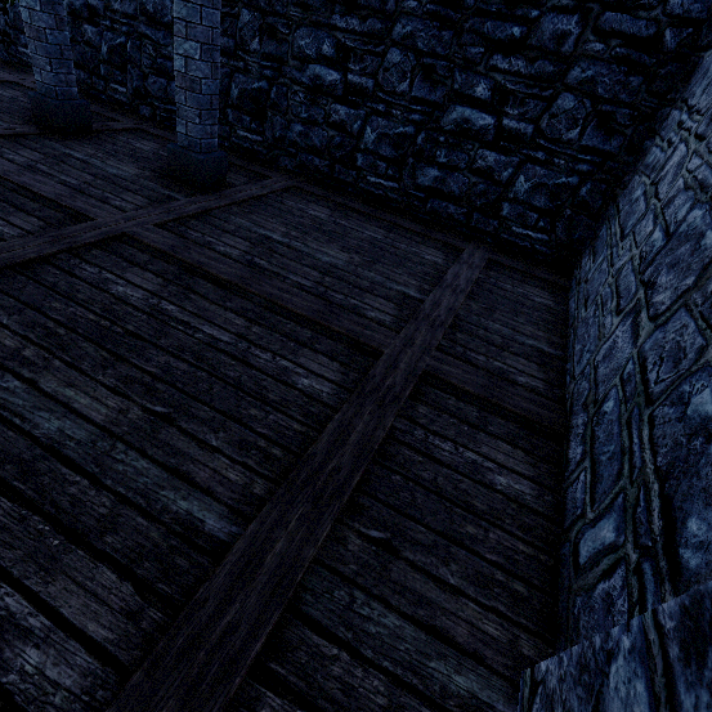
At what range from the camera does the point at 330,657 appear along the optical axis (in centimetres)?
149

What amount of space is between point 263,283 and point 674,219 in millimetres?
3021

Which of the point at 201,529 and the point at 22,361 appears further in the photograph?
the point at 22,361

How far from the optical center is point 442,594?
70.7 inches

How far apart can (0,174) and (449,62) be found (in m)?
5.31

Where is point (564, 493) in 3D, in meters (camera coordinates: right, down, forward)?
(1.21, 0.81, 2.44)

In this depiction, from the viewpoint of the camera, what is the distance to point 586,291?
14.4 feet

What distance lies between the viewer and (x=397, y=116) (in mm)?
5820

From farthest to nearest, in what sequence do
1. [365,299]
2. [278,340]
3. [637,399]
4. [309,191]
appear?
[309,191] → [365,299] → [278,340] → [637,399]

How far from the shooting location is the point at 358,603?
167 cm

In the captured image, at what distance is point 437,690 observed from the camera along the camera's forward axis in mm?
1496

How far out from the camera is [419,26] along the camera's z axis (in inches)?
209

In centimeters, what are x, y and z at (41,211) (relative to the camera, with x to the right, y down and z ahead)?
(-293, -134, 373)

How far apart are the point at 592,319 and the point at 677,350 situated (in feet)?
5.73

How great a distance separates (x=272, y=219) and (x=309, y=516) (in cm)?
392

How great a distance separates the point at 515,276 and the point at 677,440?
391cm

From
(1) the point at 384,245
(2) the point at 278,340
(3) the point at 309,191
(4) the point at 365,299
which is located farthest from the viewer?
(3) the point at 309,191

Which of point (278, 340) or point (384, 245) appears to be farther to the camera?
point (384, 245)

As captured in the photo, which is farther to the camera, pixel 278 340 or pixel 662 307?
pixel 278 340

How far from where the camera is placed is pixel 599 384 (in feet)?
9.06

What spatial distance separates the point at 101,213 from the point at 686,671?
4833mm

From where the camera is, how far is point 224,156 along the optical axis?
17.4 feet

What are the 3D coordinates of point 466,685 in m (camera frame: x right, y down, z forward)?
(0.42, 1.25, 1.54)
